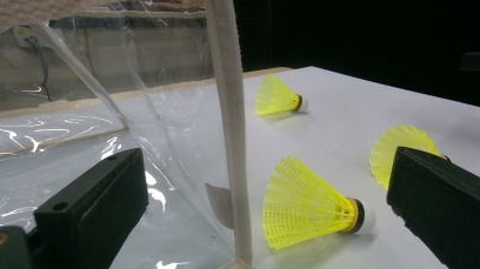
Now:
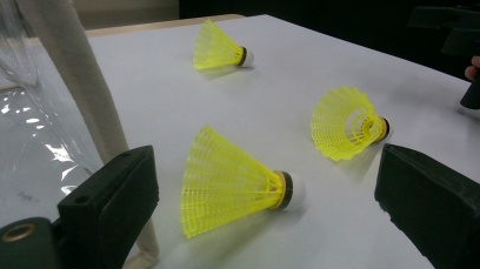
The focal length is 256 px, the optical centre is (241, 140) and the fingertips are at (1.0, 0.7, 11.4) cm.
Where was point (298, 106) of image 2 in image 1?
[354, 145]
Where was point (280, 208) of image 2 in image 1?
[352, 231]
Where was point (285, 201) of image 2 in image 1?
[358, 225]
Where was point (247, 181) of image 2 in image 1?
[323, 204]
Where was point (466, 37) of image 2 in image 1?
out of view
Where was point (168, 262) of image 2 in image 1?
out of view
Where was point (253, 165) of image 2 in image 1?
[329, 189]
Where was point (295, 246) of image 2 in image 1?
[371, 267]
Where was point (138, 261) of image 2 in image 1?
[235, 266]
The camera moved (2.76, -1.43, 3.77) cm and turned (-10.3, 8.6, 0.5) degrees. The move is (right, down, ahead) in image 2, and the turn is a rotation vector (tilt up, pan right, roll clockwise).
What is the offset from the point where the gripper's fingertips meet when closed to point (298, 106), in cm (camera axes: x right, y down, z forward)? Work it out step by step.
Same point in image 1: (354, 145)
Lens distortion: small
Without the rotation = (354, 145) rotated by (10.3, -8.6, -0.5) degrees = (312, 99)
Parallax in x = 312 − 298 = 14 px
Pixels from centre = 312 − 241 = 71 px
Depth = (focal length × move right − pixels from centre × move ahead) / parallax = (256 × 2.76 − 71 × 3.77) / 14 = (706.56 − 267.67) / 14 = 438.89 / 14 = 31.3 cm
Right of the camera ≈ 6.9 cm
Down from the camera ≈ -4.3 cm
Offset = (right, down, depth) − fingertips = (6.9, -4.3, 31.3) − (1.0, 0.7, 11.4) = (5.9, -5.0, 19.9) cm
Between the fingers? no
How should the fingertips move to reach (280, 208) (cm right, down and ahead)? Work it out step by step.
Same point in image 1: (352, 231)
Lens distortion: small
Without the rotation = (352, 231) rotated by (10.3, -8.6, -0.5) degrees = (306, 178)
Parallax in y = 178 − 208 = -30 px
Pixels from centre = 178 − 140 = 38 px
Depth = (focal length × move down − pixels from centre × move ahead) / parallax = (256 × (-1.43) − 38 × 3.77) / (-30) = (-366.08 − 143.26) / (-30) = -509.34 / (-30) = 17.0 cm
Right of the camera = (x − centre x) × depth / focal length = (280 − 241) × 17.0 / 256 = 2.6 cm
Down from the camera = (y − centre y) × depth / focal length = (208 − 140) × 17.0 / 256 = 4.5 cm
Offset = (right, down, depth) − fingertips = (2.6, 4.5, 17.0) − (1.0, 0.7, 11.4) = (1.6, 3.8, 5.6) cm
Between the fingers? no
